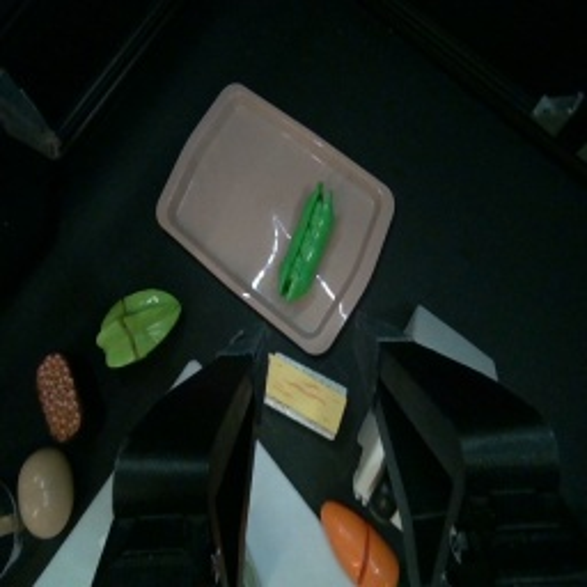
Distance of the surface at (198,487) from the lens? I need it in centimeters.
7.0 cm

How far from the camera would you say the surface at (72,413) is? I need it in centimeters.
33.3 cm

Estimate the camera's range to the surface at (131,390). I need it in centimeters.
35.8 cm

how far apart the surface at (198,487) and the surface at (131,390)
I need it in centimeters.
32.5 cm

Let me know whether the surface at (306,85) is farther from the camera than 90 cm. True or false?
false

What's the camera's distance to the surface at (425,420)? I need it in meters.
0.088 m

